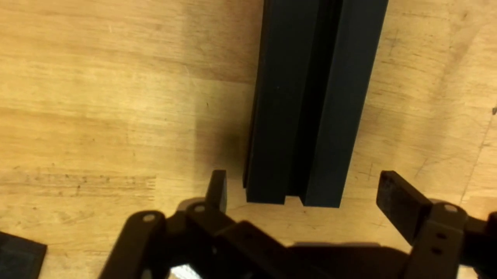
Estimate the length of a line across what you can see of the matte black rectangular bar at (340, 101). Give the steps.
Real size ≈ 2.5 cm
Endpoints: (324, 98), (362, 106)
Size in the image = sqrt((362 - 324)^2 + (106 - 98)^2) = 39 px
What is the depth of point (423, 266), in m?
0.077
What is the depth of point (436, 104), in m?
0.222
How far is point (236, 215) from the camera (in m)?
0.240
